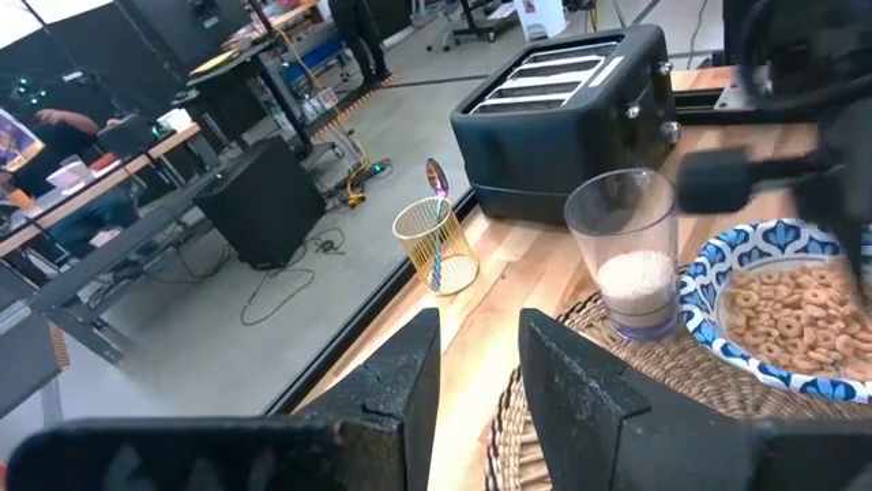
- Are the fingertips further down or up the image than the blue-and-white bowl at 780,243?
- down
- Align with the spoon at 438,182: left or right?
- left
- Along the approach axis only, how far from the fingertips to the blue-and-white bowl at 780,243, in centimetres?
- 28 cm
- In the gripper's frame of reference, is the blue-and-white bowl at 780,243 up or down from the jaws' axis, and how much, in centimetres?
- down: 8 cm
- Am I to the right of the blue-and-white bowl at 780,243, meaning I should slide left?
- no
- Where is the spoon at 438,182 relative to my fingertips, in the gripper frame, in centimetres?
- left: 1 cm / down: 5 cm / forward: 44 cm
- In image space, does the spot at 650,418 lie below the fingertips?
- yes
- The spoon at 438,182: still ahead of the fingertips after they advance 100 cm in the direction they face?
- no
